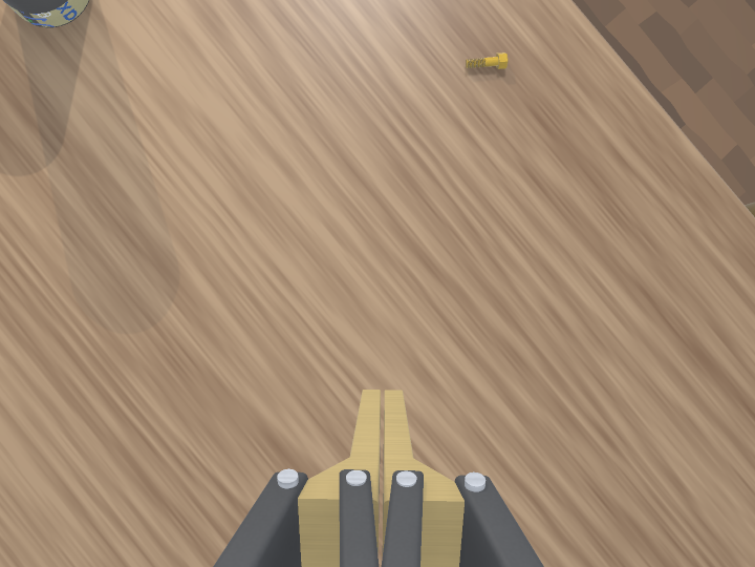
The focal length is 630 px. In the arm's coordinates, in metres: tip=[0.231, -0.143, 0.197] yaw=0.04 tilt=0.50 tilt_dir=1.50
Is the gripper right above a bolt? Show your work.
Bolt: pixel (490, 61)
Going straight down, the gripper lands at: (363, 368)
Gap right in the image ≈ 0.080 m
Gap up in the image ≈ 0.201 m
Image right, in the arm's axes = (cos(yaw), sin(yaw)) = (cos(0.04), sin(0.04)) = (0.999, 0.040)
Image up, in the arm's axes = (-sin(yaw), cos(yaw)) = (-0.040, 0.999)
Move = gap right * image right + gap up * image up = 0.080 * (0.999, 0.040) + 0.201 * (-0.040, 0.999) = (0.072, 0.204) m
Goal = tip + move = (0.231, -0.143) + (0.072, 0.204) = (0.303, 0.061) m
Length of the move = sqrt(0.072^2 + 0.204^2) = 0.216 m
Lined up (within 0.02 m)? 0.216 >= 0.02, so no
